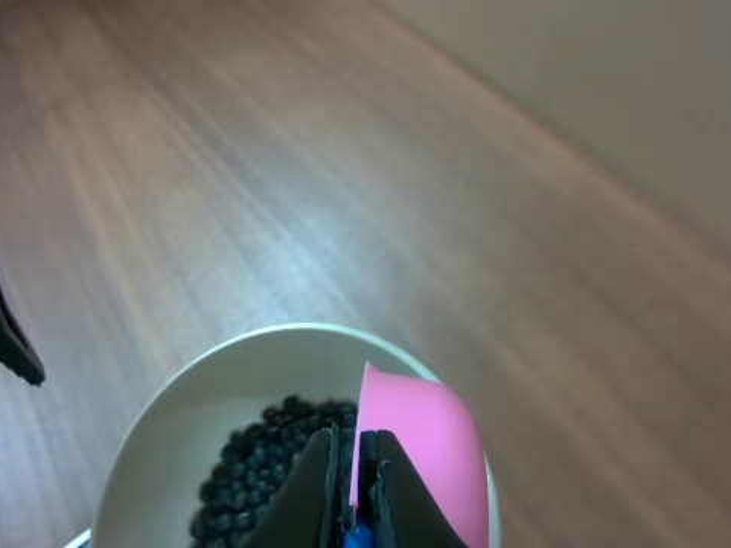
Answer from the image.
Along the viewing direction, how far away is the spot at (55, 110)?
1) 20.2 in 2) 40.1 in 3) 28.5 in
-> 1
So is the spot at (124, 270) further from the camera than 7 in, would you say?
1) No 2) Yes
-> 2
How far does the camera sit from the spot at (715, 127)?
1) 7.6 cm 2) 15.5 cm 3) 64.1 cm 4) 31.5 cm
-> 4
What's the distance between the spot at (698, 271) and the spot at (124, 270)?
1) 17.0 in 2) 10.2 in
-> 1
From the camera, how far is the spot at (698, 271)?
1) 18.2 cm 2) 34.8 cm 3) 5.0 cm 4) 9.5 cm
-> 2
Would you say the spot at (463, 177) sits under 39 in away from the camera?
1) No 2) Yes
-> 2
